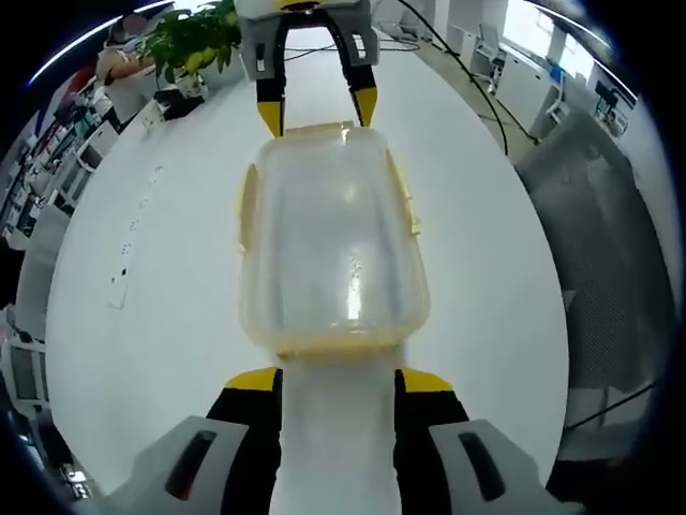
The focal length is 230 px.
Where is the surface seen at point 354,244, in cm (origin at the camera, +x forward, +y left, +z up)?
(20.9, -1.4, 2.0)

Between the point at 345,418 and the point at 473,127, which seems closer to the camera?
the point at 345,418

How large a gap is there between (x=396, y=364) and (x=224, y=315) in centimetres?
15.9

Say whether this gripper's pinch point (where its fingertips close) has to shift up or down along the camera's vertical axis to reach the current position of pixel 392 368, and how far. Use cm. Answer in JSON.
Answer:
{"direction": "down", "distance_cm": 3.3}

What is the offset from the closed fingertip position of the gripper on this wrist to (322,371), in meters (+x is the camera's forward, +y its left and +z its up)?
(0.045, 0.012, -0.035)

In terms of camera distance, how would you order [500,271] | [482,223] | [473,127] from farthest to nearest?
[473,127] > [482,223] > [500,271]

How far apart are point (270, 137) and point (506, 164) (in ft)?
1.156

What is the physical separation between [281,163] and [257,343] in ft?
0.688

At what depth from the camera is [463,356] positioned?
6.49 inches

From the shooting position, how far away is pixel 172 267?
0.214 metres

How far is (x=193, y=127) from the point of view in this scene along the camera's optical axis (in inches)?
13.25

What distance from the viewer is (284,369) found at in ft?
0.563

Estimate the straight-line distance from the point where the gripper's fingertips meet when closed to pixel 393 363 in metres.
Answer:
0.071

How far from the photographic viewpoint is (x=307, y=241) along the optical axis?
213mm

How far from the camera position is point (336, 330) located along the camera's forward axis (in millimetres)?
181

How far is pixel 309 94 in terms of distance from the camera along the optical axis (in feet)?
1.077

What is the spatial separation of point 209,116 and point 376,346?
51.8 centimetres

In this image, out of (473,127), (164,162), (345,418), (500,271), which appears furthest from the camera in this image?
(164,162)

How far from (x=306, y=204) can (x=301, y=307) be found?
107mm

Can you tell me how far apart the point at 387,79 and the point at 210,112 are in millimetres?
386

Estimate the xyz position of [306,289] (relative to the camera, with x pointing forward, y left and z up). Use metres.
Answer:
(0.196, 0.029, -0.020)

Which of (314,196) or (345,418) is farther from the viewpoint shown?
(314,196)

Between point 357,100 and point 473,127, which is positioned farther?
point 473,127

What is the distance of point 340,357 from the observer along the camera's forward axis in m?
0.173

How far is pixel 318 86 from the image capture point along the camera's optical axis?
13.51 inches

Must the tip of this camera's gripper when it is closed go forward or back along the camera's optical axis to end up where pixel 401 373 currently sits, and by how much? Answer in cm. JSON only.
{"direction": "back", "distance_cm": 2.7}

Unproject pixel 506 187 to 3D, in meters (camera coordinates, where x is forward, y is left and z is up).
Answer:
(0.228, -0.223, 0.105)
